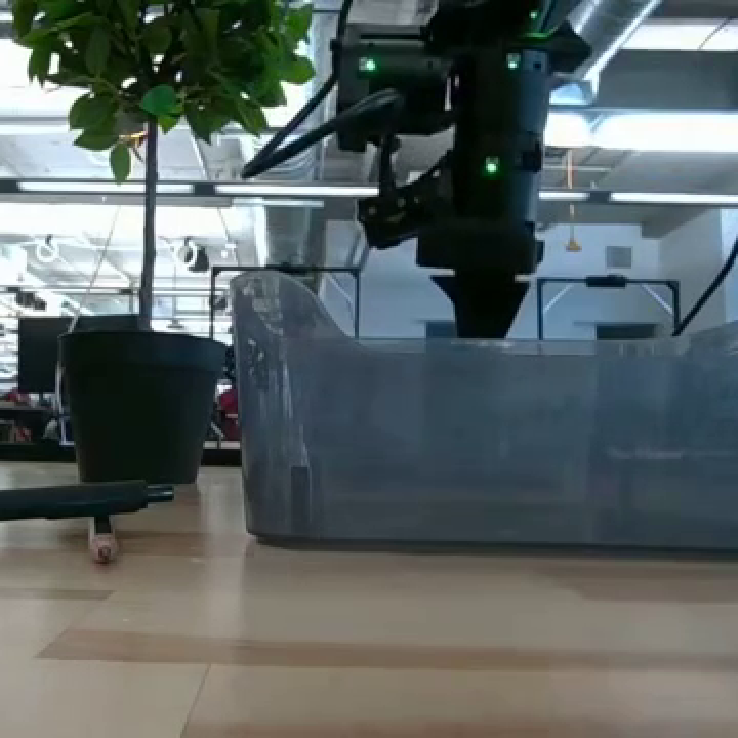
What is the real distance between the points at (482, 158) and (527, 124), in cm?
3.2
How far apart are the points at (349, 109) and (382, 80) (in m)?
0.025
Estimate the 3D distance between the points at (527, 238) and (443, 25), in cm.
15.8
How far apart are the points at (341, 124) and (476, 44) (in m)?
0.113
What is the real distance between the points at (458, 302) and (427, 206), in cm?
6.3
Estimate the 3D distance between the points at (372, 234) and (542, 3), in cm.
16.8
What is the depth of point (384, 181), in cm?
41.0
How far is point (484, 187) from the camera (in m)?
0.404
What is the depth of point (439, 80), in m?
0.407
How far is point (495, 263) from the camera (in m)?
0.347
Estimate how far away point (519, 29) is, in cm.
42.0
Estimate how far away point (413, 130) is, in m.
0.420
